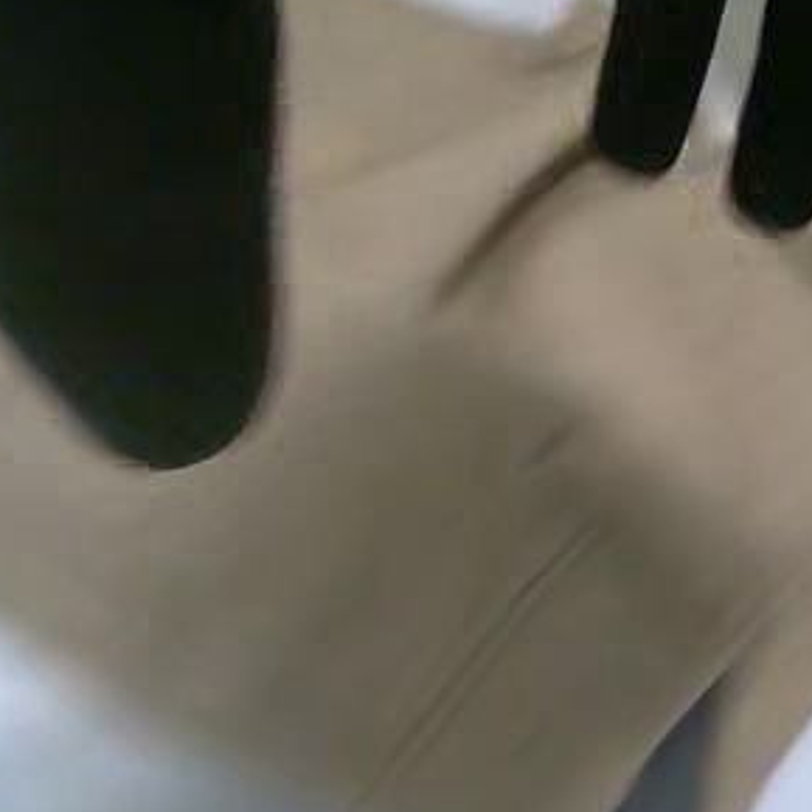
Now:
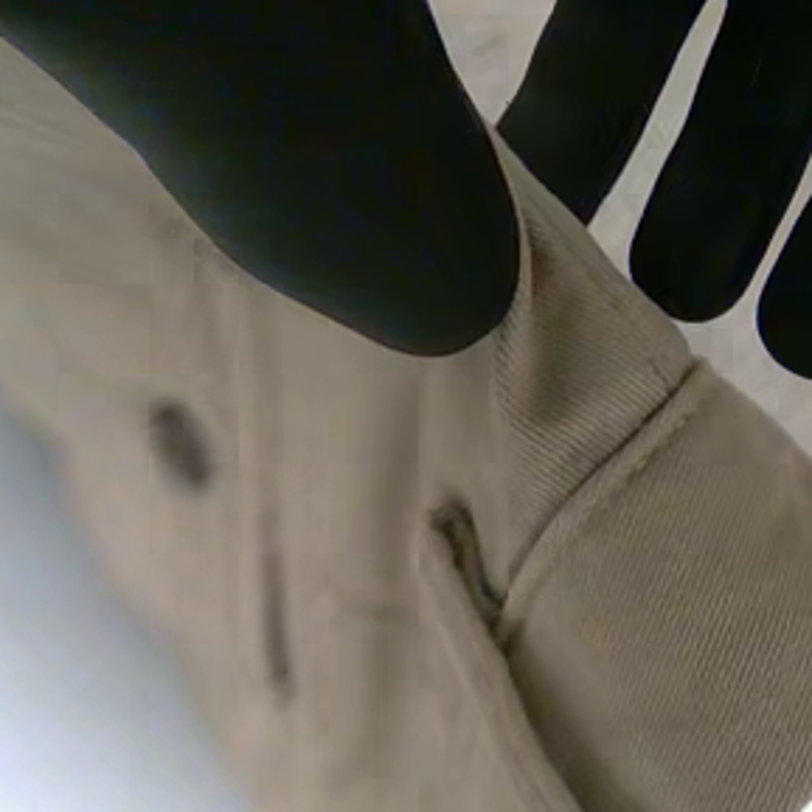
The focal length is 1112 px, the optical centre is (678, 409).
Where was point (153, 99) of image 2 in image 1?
on the gripper
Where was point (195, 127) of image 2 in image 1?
on the gripper
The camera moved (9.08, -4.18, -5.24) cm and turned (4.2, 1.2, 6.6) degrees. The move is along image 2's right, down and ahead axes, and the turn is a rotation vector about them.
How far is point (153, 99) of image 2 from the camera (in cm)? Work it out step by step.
Same point in image 1: it moves with the camera, so can't triangulate
Depth by eye ≈ 6.1 cm
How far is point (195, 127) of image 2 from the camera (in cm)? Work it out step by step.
Same point in image 1: it moves with the camera, so can't triangulate
Depth by eye ≈ 6.3 cm
